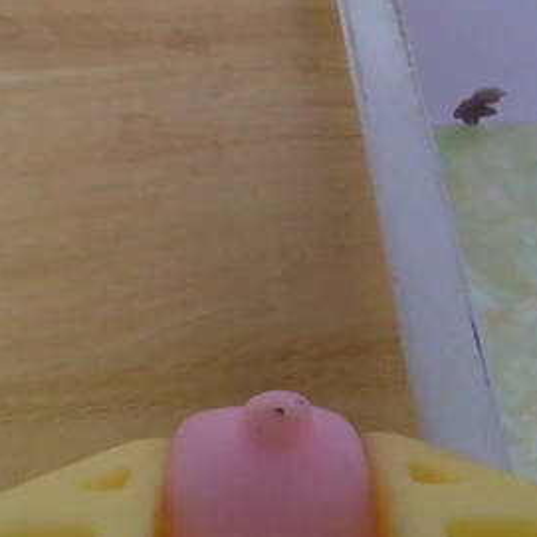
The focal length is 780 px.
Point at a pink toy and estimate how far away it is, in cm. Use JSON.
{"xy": [270, 526], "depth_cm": 7.2}
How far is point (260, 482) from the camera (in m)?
0.075
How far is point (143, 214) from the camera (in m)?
0.153
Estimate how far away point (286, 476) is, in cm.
7.5
